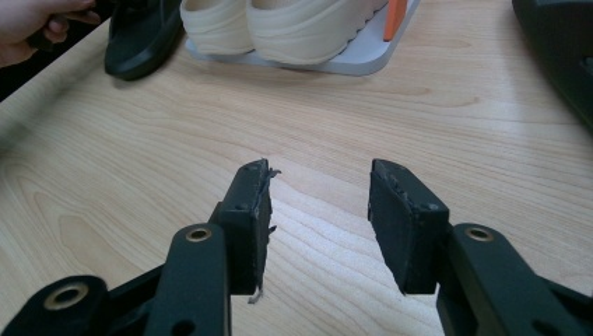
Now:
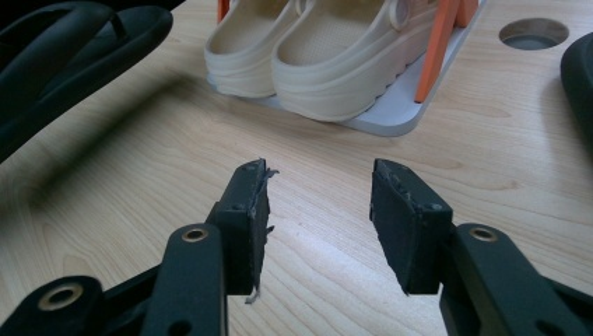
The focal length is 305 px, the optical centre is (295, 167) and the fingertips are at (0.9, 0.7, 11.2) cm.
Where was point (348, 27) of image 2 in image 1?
out of view
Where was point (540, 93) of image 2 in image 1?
[496, 23]
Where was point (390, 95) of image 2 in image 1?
[361, 38]
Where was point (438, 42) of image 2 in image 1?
out of view
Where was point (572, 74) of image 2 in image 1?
[524, 4]
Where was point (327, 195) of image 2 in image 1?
[308, 130]
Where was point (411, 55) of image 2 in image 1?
[378, 1]
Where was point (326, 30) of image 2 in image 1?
out of view
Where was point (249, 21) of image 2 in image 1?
out of view
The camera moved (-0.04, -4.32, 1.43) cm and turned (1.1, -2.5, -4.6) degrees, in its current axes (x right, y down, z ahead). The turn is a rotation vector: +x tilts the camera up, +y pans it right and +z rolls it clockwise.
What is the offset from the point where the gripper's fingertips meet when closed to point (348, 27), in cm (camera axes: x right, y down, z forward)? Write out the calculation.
Same point in image 1: out of view, so can't triangulate
Depth ~ 27.1 cm
Right of the camera = (x - centre x) * depth / focal length = (348 - 295) * 27.1 / 305 = 4.7 cm
Down from the camera = (y - centre y) * depth / focal length = (27 - 167) * 27.1 / 305 = -12.4 cm
From the fingertips = (right, down, depth) - fingertips = (4.7, -12.4, 27.1) - (0.9, 0.7, 11.2) = (3.8, -13.1, 15.9) cm
Would the fingertips close on that exact spot? no
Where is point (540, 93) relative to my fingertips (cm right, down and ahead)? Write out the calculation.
Same point in image 1: (496, 23)
Lens distortion: small
With the camera's turn undone = (496, 23) rotated by (-1.1, 2.5, 4.6) degrees = (525, 43)
Shift in y = 43 - 93 = -50 px
Pixels from centre = 43 - 167 = -124 px
Depth = (focal length * move down - pixels from centre * move ahead) / shift = (305 * (-4.32) - (-124) * 1.43) / (-50) = (-1317.6 - (-177.32)) / (-50) = -1140.28 / (-50) = 22.8 cm
Right of the camera ~ 18.5 cm
Down from the camera ~ -5.6 cm
From the fingertips = (right, down, depth) - fingertips = (18.5, -5.6, 22.8) - (0.9, 0.7, 11.2) = (17.6, -6.3, 11.6) cm
Would the fingertips close on that exact spot? no
